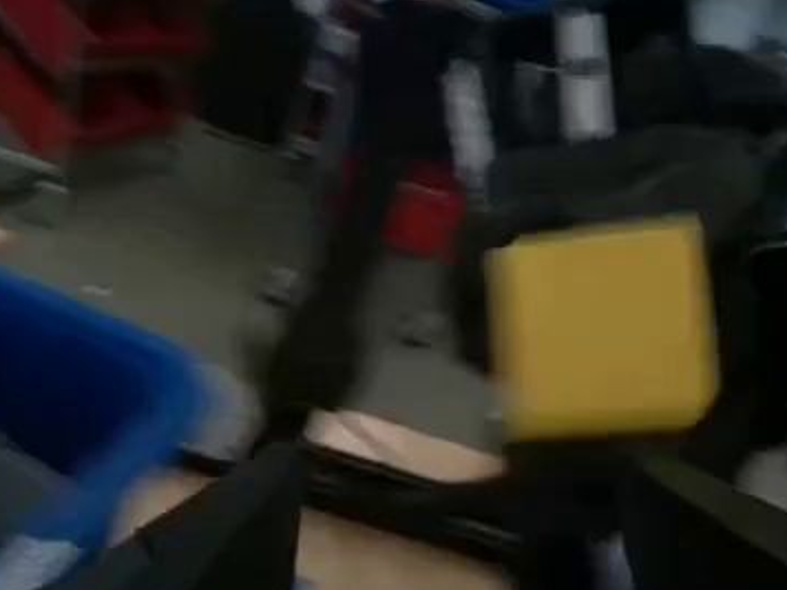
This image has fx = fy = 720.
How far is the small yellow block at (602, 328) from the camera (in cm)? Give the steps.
Actual size: about 3.8 cm
Opposite edges: (593, 227), (613, 434)
Size in the image = sqrt((613 - 593)^2 + (434 - 227)^2) = 208 px
Depth = focal length * actual size / size in the image = 720 * 3.8 / 208 = 13.2 cm
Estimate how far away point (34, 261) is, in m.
2.482
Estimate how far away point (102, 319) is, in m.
0.403
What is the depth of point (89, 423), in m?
0.410
